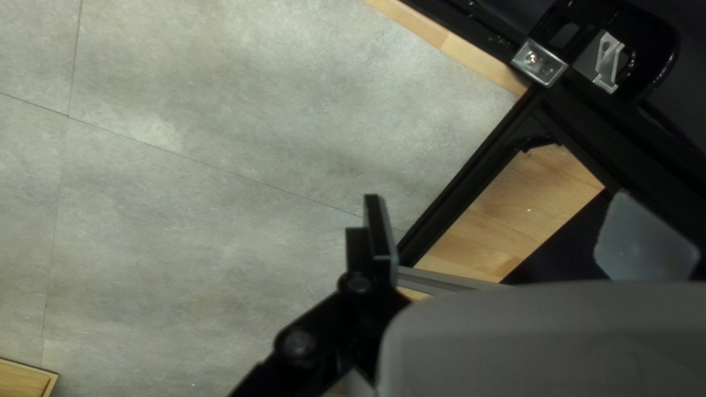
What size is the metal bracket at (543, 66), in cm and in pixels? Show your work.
Physical size ≈ 3.5 cm
Opposite edges: (519, 50), (559, 77)
Apparent size = sqrt((559 - 519)^2 + (77 - 50)^2) = 48 px
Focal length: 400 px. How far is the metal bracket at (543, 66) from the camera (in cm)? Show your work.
Depth = focal length * physical size / apparent size = 400 * 3.5 / 48 = 29.2 cm
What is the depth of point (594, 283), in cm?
8.4
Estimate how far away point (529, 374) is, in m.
0.066
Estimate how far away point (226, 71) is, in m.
0.283
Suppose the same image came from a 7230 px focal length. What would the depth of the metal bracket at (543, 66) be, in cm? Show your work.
Depth = focal length * physical size / apparent size = 7230 * 3.5 / 48 = 527.2 cm
